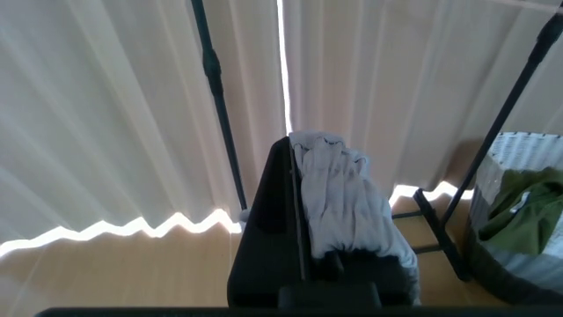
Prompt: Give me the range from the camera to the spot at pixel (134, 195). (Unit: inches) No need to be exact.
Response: Approximately 42 in.

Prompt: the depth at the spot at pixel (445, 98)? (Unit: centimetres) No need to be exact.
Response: The spot at pixel (445, 98) sits about 92 cm away.

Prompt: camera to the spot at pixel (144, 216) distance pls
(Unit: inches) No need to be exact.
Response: I'd say 46 in.

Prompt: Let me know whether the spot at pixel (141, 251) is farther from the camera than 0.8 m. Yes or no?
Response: yes

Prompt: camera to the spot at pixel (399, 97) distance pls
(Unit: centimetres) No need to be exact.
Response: About 89 cm from the camera.

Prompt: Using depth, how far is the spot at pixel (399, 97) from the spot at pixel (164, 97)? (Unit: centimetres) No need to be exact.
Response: The distance is about 70 cm.

